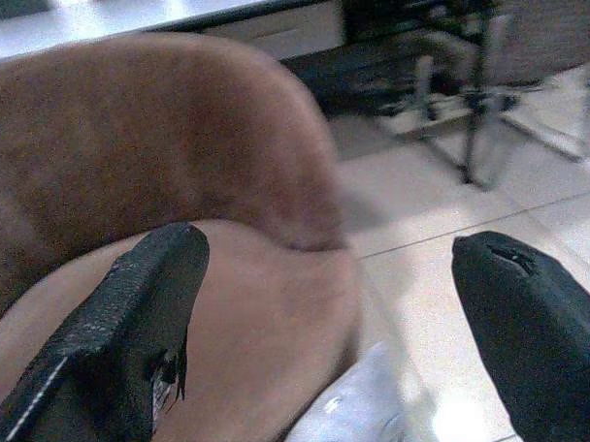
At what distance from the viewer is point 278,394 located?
526 mm

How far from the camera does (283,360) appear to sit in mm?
552

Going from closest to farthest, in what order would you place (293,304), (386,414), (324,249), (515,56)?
(386,414) < (293,304) < (324,249) < (515,56)

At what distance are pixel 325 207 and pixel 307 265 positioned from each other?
108 millimetres

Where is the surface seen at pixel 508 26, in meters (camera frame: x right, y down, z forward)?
(0.548, -0.499, 0.994)

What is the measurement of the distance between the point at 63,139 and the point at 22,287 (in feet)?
0.988

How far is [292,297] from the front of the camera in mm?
627

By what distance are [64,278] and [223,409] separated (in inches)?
17.94

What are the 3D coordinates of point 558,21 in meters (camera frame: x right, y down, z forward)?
(0.658, -0.498, 0.968)

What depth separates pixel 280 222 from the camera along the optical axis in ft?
2.235

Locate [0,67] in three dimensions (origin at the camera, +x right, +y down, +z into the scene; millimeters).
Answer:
(-551, -288, 739)

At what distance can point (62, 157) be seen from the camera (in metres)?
0.743

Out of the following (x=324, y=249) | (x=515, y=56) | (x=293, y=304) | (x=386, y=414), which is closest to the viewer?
(x=386, y=414)

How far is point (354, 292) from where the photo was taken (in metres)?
0.660

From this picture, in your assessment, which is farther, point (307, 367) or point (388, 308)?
point (388, 308)

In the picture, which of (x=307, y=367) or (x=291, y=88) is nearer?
(x=307, y=367)

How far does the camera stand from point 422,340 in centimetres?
95.2

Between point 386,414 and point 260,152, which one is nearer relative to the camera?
point 386,414

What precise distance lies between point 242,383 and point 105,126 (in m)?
0.536

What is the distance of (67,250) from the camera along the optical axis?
81.1 cm

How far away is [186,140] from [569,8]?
3.187 feet

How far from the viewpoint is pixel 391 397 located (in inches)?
21.85

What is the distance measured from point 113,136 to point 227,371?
495mm
